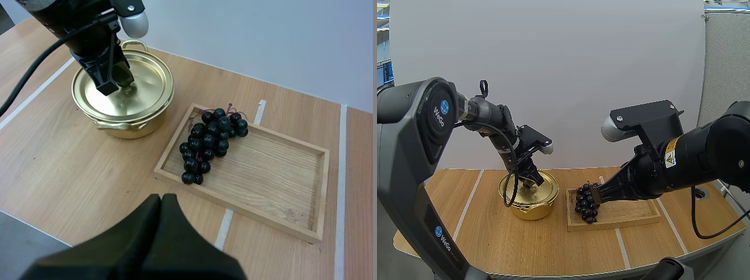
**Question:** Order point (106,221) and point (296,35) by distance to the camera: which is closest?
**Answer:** point (106,221)

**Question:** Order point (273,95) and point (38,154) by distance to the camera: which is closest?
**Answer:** point (38,154)

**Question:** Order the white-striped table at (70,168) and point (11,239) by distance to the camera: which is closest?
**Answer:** the white-striped table at (70,168)

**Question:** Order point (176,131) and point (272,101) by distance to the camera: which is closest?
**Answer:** point (176,131)

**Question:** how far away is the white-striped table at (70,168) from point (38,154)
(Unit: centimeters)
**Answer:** approx. 7.0 centimeters

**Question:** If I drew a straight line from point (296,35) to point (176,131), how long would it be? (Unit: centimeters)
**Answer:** approx. 28.0 centimeters

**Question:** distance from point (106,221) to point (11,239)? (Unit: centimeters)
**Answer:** approx. 97.0 centimeters

